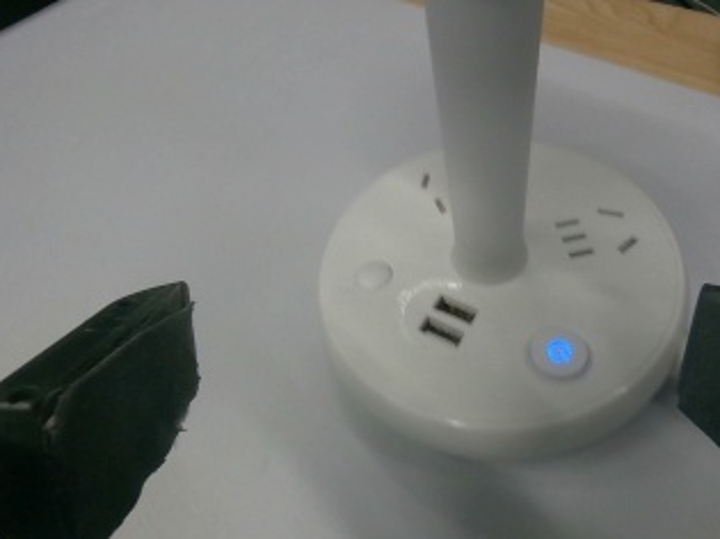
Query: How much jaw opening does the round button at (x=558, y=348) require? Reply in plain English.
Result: Just about 0.6 inches.
